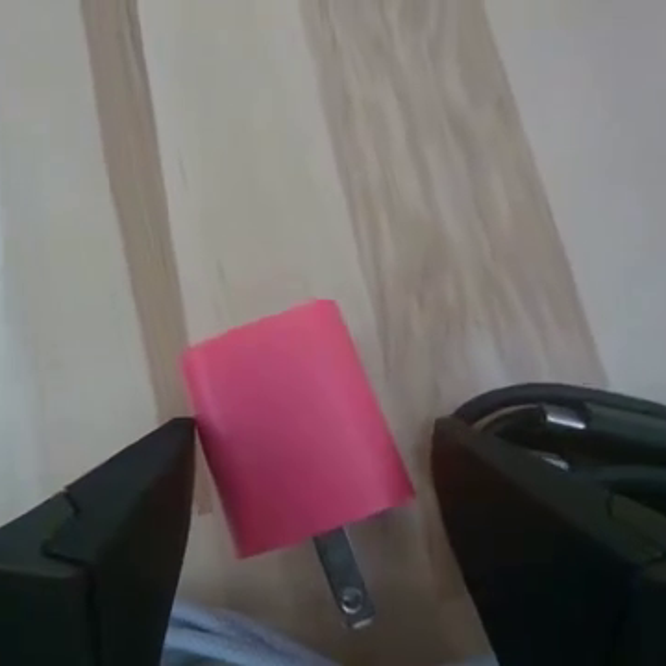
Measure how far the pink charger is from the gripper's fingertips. 0.8 centimeters
